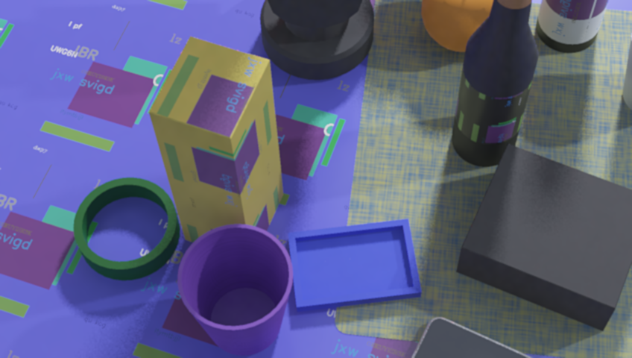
Query: Quick sanity check: pixel (252,94) more than 1000 millimeters out from the camera? Return a boolean.
Result: False
Query: From where this photo was taken, how far away is pixel (459,153) in mm? Number only.
Result: 1014
Query: Depth to pixel (252,221), please. In mm, please. Number only.
Result: 922
Query: Estimate depth: the tray at (353,265). In mm, please. Number only.
Result: 963
Query: Would you say the cup at (237,286) sits under 520 millimeters away from the camera? Return a boolean.
Result: False
